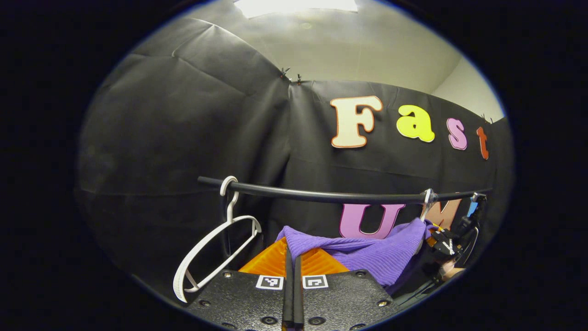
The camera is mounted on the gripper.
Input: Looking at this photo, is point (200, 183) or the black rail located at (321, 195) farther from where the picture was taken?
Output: point (200, 183)
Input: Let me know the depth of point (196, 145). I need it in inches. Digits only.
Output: 12.0
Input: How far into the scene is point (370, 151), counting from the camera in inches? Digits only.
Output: 22.9
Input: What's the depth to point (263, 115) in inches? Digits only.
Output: 22.3
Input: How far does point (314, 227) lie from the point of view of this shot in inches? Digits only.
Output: 24.7
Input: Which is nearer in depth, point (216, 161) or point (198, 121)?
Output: point (198, 121)
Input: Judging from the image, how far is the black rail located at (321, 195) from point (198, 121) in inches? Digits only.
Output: 13.8
